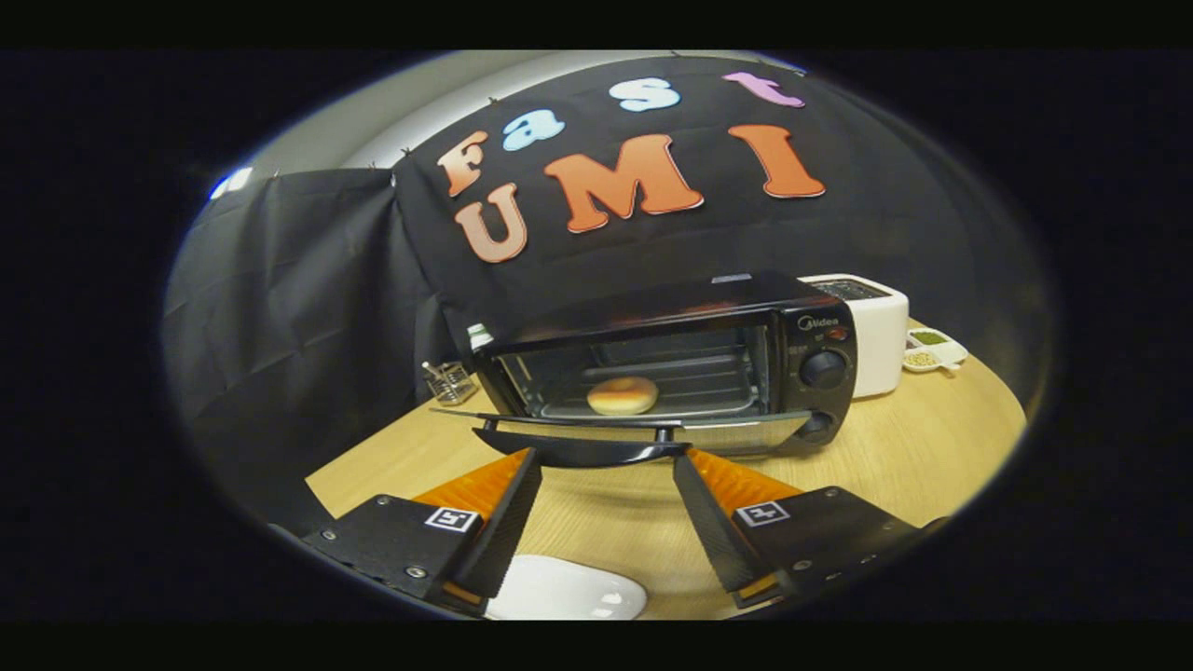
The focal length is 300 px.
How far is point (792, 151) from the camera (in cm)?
49.0
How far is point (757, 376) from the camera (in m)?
0.276
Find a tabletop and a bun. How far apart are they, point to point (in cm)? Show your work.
Tabletop: at (839, 466), depth ≈ 20.0 cm
Bun: at (623, 395), depth ≈ 30.9 cm
Offset in the image plane ≈ 22.6 cm
Depth offset = 30.9 − 20.0 = 10.9 cm
Total distance = √(offset in the image plane² + depth offset²) = √(22.6² + 10.9²) = 25.1 cm
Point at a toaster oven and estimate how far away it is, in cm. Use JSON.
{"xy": [680, 363], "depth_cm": 40.5}
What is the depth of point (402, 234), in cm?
99.9
